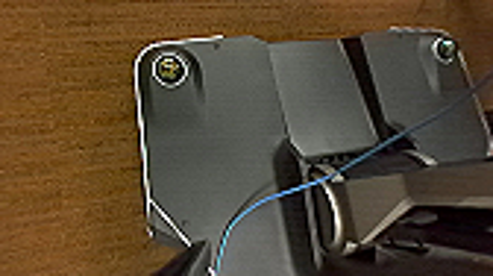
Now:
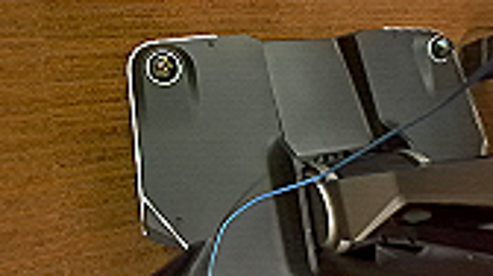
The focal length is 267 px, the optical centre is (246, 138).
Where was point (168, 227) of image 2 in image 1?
[174, 228]
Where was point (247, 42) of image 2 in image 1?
[253, 44]
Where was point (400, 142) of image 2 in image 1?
[406, 144]
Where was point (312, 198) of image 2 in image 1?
[318, 199]
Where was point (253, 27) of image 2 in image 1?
[258, 28]
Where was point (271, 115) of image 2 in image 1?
[277, 118]
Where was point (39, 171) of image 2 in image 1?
[45, 172]
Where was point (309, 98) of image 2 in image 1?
[314, 100]
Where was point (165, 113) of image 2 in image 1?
[171, 115]
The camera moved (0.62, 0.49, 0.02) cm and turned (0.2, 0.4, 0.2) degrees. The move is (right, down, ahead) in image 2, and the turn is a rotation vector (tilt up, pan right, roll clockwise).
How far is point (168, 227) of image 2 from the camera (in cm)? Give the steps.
In image 1: (174, 228)
Lens distortion: small
With the camera's turn undone = (174, 228) rotated by (-0.2, -0.4, -0.2) degrees = (172, 229)
Parallax in x = 172 − 168 = 4 px, too small to triangulate
Depth by eye ≈ 37.4 cm
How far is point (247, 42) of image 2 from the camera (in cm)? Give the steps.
In image 1: (253, 44)
Lens distortion: small
With the camera's turn undone = (253, 44) rotated by (-0.2, -0.4, -0.2) degrees = (251, 45)
Parallax in x = 251 − 247 = 4 px, too small to triangulate
Depth by eye ≈ 45.6 cm
